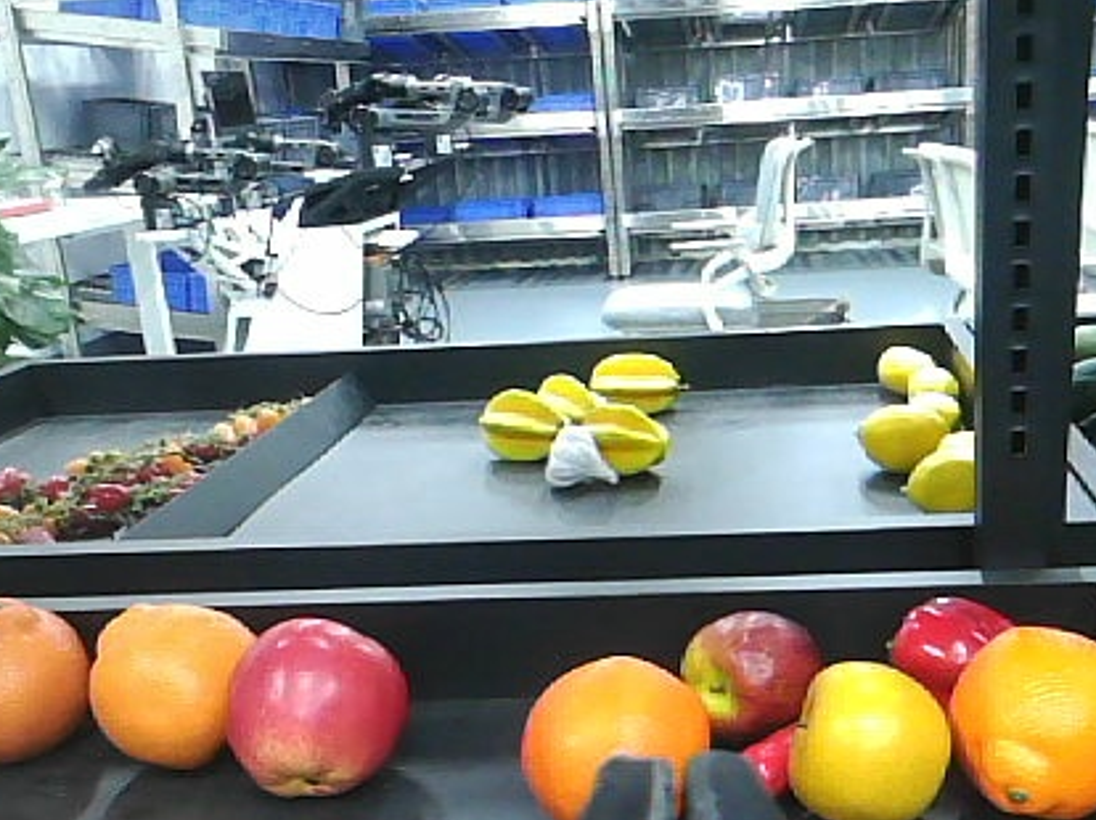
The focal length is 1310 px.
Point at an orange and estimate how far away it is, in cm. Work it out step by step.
Pixel: (1047, 704)
Edges: (1033, 816), (1059, 630)
Size in pixels = sqrt((1059 - 1033)**2 + (816 - 630)**2) = 188 px
Physical size ~ 9.3 cm
Depth = focal length * physical size / size in pixels = 1310 * 9.3 / 188 = 64.8 cm
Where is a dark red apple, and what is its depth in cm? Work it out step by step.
Pixel: (319, 699)
Edges: (273, 793), (355, 630)
Size in pixels = sqrt((355 - 273)**2 + (793 - 630)**2) = 182 px
Physical size ~ 9.5 cm
Depth = focal length * physical size / size in pixels = 1310 * 9.5 / 182 = 68.4 cm
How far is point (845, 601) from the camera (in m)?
0.788
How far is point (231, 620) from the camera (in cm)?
77.2
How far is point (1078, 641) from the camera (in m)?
0.656
